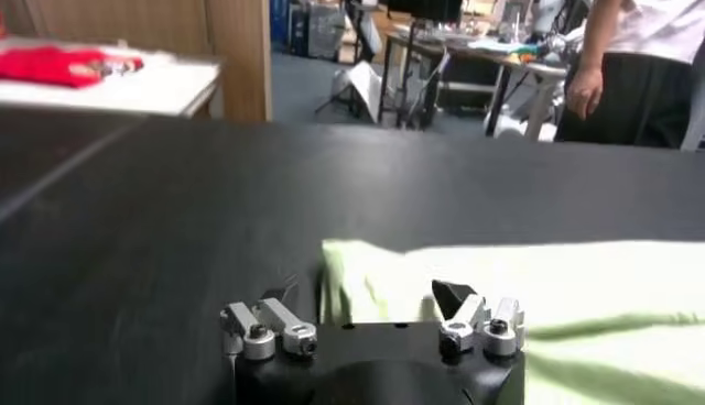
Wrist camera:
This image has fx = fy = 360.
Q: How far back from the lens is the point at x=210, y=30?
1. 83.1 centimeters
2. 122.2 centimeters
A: 2
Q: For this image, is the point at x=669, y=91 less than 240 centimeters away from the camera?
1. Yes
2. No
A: 1
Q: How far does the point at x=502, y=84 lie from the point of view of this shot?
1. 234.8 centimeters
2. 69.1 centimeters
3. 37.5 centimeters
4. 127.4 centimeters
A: 1
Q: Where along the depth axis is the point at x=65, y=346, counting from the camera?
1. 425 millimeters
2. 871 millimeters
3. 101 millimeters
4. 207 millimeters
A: 4
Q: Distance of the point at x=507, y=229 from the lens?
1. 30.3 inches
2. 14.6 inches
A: 2
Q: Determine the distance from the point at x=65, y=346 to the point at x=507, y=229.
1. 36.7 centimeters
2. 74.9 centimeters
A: 1
